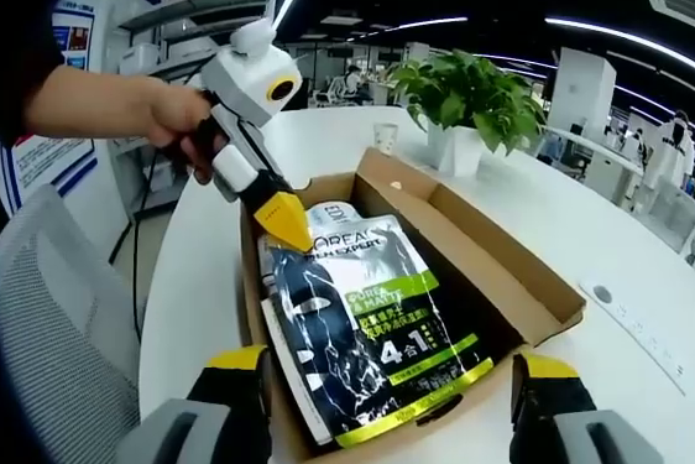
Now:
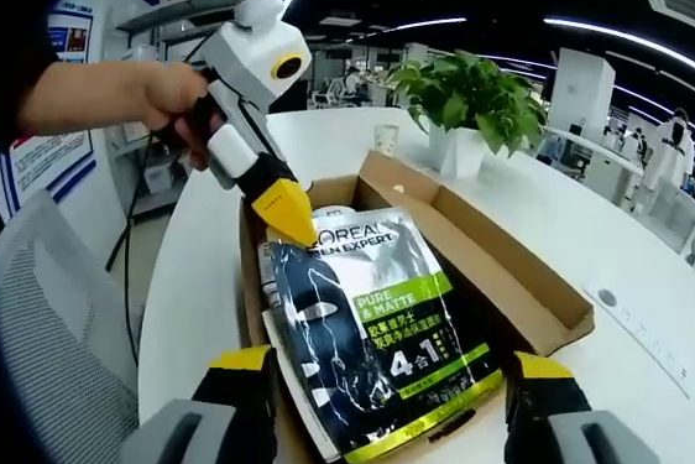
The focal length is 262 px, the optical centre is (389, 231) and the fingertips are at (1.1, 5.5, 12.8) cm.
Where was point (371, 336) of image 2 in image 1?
[362, 327]
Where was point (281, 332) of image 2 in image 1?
[279, 319]
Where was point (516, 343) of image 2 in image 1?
[508, 335]
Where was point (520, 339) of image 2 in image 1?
[511, 331]
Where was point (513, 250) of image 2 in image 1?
[509, 247]
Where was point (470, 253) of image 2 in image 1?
[466, 248]
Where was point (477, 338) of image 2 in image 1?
[467, 329]
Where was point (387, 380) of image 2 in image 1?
[378, 367]
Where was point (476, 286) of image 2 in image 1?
[471, 281]
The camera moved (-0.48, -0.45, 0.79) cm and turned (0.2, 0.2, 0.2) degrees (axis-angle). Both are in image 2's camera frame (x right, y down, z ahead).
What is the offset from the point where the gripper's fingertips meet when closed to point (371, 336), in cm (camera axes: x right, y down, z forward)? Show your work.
Same point in image 1: (362, 327)
Lens distortion: too large to triangulate
Estimated depth ≈ 15.1 cm
Right of the camera ≈ -1.1 cm
Down from the camera ≈ 6.4 cm
From the fingertips = (right, down, depth) - fingertips = (-1.1, 6.4, 15.1) - (1.1, 5.5, 12.8) = (-2.2, 0.9, 2.3) cm
If I closed now, would that point be between the fingertips? no
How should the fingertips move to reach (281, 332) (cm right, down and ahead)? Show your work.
Same point in image 1: (279, 319)
Lens distortion: too large to triangulate
Estimated depth ≈ 16.1 cm
Right of the camera ≈ -7.5 cm
Down from the camera ≈ 7.0 cm
From the fingertips = (right, down, depth) - fingertips = (-7.5, 7.0, 16.1) - (1.1, 5.5, 12.8) = (-8.6, 1.5, 3.3) cm
If I closed now, would that point be between the fingertips? no
